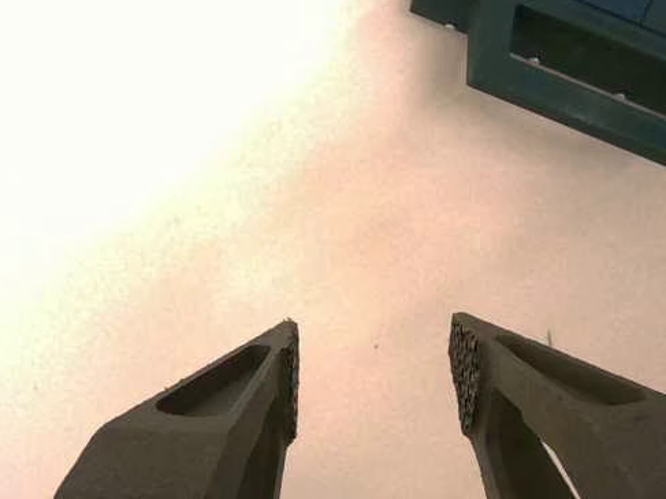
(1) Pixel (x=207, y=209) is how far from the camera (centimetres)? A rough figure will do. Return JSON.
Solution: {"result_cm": 36}
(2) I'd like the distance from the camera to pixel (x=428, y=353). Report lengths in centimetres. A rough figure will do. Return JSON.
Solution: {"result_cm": 36}
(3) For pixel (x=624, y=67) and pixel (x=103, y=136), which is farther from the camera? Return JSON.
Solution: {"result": "pixel (x=103, y=136)"}
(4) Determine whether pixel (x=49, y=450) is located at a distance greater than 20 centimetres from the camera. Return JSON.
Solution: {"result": true}
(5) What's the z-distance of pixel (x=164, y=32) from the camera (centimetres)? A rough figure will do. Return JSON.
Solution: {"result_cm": 35}
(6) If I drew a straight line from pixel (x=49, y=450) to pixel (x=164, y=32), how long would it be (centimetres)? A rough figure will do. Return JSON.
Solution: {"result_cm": 27}
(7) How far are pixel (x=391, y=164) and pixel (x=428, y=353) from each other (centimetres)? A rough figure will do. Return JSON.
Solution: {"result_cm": 12}
